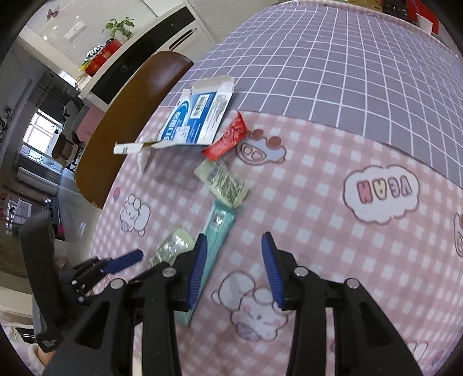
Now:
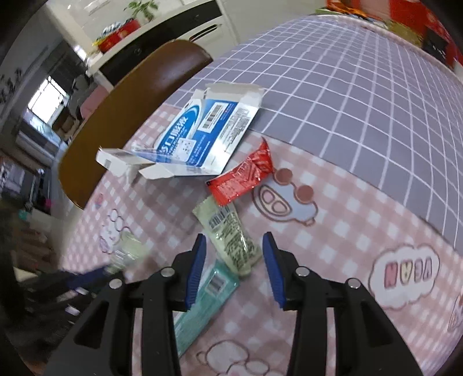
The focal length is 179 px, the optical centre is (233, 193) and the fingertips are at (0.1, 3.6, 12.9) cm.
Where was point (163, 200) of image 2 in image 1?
[170, 174]
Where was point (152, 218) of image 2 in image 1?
[163, 190]
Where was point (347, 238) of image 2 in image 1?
[314, 167]
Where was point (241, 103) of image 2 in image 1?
[219, 91]
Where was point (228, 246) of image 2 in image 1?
[223, 189]
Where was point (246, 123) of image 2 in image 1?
[225, 105]
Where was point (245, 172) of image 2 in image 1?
[228, 137]
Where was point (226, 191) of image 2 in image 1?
[216, 151]
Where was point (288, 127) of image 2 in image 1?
[257, 101]
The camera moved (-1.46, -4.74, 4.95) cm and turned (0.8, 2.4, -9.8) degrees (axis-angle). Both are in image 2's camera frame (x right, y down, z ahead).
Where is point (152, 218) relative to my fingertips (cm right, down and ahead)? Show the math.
Same point in image 1: (163, 190)
Lens distortion: too large to triangulate
Depth by eye: about 18.3 cm
Right of the camera: about -9.0 cm
Down from the camera: about 2.8 cm
Offset = (right, down, depth) - fingertips = (-9.0, 2.8, 18.3) - (0.1, 3.6, 12.9) = (-9.1, -0.8, 5.4) cm
If I closed now, would that point be between the fingertips? no
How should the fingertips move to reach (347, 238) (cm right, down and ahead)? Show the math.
Same point in image 1: (314, 167)
Lens distortion: too large to triangulate
Depth by eye: about 12.0 cm
Right of the camera: about 9.2 cm
Down from the camera: about 3.7 cm
Offset = (right, down, depth) - fingertips = (9.2, 3.7, 12.0) - (0.1, 3.6, 12.9) = (9.1, 0.1, -0.9) cm
If I closed now, would that point be between the fingertips? no
